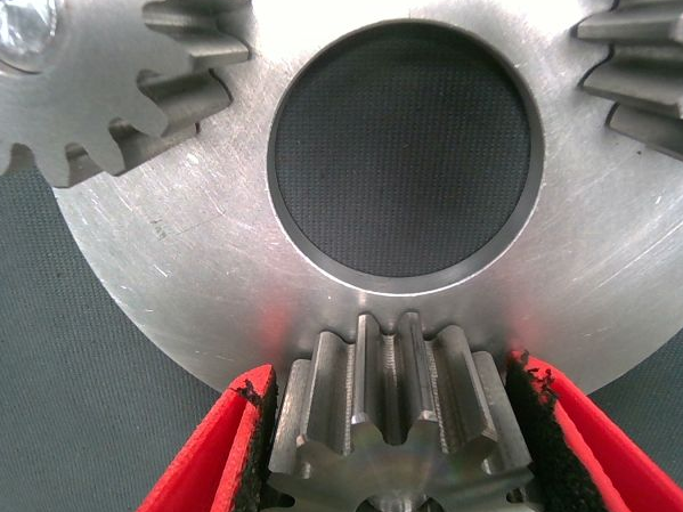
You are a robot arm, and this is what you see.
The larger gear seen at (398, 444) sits 7 cm from the camera.
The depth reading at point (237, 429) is 8 cm.
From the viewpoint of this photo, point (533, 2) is 6 cm away.
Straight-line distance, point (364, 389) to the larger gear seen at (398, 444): 1 cm.
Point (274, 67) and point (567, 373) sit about 9 cm from each other.
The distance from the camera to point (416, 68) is 8 cm.
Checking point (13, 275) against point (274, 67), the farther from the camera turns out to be point (13, 275).
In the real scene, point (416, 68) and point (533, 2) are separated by 2 cm, point to point.
